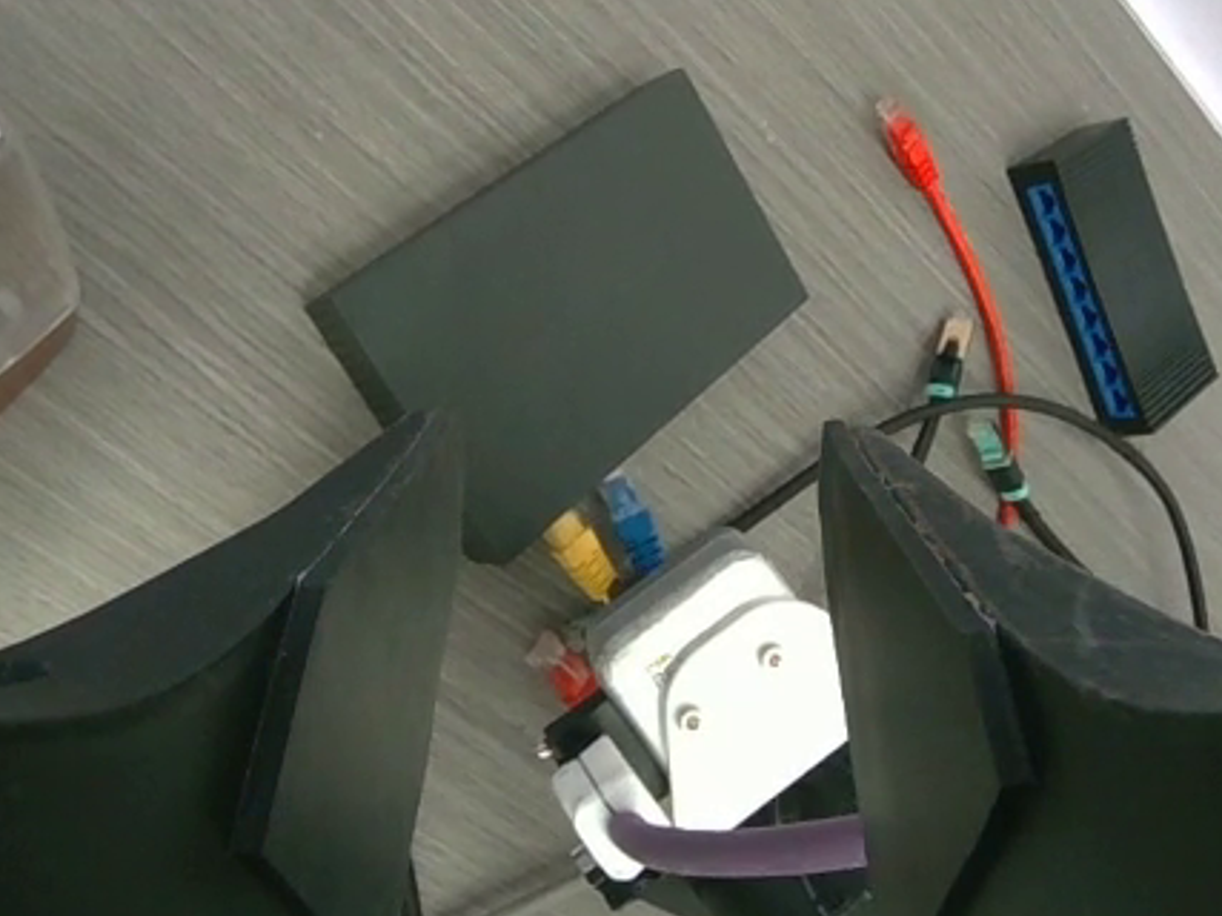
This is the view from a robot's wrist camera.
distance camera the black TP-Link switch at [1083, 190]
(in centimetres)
57.1 cm.
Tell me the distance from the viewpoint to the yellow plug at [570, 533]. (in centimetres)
40.8 cm.
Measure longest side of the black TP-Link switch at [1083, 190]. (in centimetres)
14.2 cm.
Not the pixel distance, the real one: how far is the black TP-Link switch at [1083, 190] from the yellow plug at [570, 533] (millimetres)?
305 mm.
